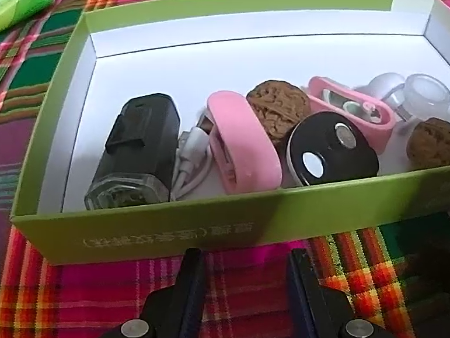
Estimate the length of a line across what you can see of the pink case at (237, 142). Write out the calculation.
Physical size ~ 2.2 cm
Edge pixels: (212, 151), (266, 133)
Apparent size = sqrt((266 - 212)**2 + (151 - 133)**2) = 57 px
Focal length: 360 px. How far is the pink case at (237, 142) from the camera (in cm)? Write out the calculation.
Distance from the camera = focal length * physical size / apparent size = 360 * 2.2 / 57 = 13.9 cm
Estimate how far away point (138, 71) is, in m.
0.202
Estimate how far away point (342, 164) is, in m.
0.136
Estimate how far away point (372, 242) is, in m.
0.134
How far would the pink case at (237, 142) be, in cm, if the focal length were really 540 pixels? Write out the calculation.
Distance from the camera = focal length * physical size / apparent size = 540 * 2.2 / 57 = 20.8 cm
